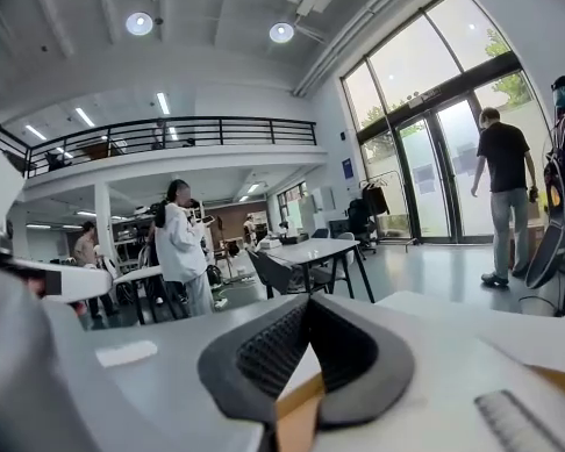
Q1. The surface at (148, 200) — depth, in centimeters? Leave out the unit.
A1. 485.7

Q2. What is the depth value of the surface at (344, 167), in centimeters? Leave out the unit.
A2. 393.9

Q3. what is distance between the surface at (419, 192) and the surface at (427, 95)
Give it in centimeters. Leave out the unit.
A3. 181.2

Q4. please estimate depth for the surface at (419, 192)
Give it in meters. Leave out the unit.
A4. 2.676

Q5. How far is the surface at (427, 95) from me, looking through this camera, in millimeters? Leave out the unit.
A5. 1896

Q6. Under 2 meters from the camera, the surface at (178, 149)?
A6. No

